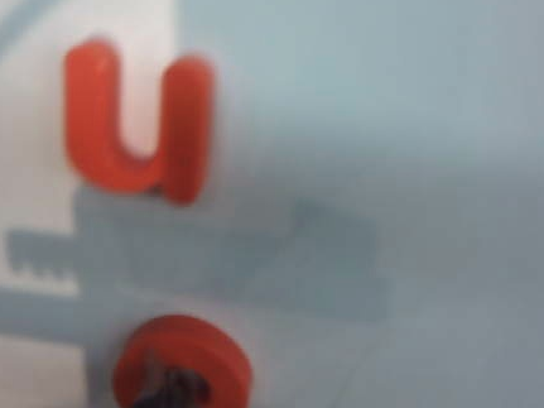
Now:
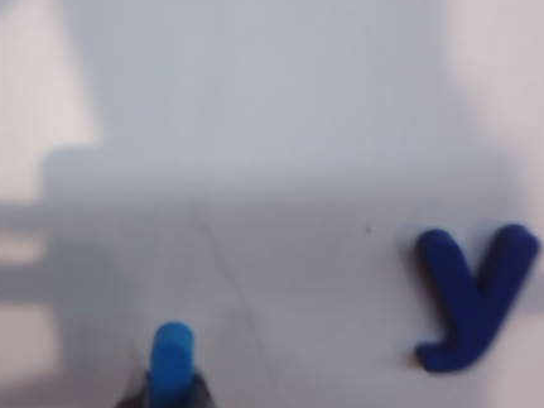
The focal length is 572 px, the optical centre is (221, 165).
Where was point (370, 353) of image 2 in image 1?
out of view
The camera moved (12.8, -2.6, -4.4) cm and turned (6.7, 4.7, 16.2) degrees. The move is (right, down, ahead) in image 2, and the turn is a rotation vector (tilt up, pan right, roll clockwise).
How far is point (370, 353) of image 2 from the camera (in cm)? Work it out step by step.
In image 1: out of view, so can't triangulate
Depth ≈ 13.0 cm
